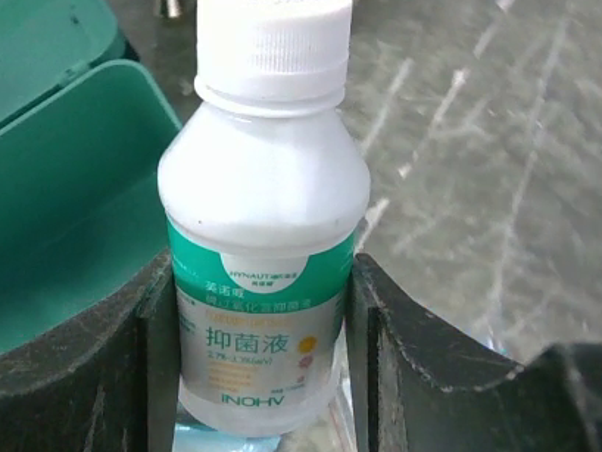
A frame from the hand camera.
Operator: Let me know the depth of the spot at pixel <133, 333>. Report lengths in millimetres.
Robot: roughly 97 millimetres
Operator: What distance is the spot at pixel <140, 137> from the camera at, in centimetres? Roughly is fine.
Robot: roughly 38 centimetres
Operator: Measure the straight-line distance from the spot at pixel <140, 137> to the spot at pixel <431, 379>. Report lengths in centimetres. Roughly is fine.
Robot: roughly 34 centimetres
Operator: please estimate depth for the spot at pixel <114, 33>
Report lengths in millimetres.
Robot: roughly 330 millimetres
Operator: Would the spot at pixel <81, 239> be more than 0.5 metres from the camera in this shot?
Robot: nope
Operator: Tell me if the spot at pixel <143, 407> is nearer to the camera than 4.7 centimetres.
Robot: nope
